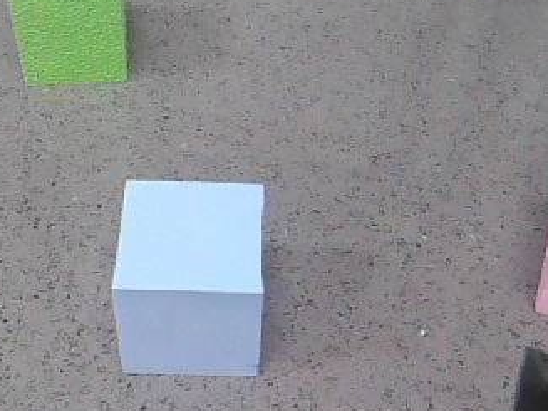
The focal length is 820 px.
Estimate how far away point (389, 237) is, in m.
0.420
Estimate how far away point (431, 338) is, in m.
0.378
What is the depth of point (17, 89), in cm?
49.5
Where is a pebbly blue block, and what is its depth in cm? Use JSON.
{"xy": [188, 294], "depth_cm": 31.8}
